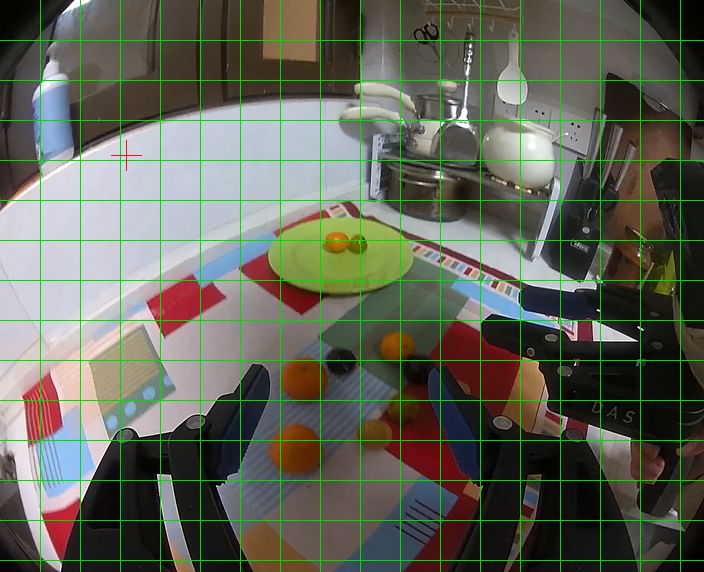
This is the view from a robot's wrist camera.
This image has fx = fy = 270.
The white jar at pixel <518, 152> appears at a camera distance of 348 mm.
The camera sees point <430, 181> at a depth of 484 mm.
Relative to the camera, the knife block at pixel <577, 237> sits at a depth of 366 mm.
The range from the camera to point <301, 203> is 486 mm.
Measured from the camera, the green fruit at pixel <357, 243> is 412 mm away.
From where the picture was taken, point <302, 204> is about 486 mm away.
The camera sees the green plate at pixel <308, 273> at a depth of 377 mm.
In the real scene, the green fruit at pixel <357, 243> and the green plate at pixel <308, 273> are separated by 93 mm, point to point.
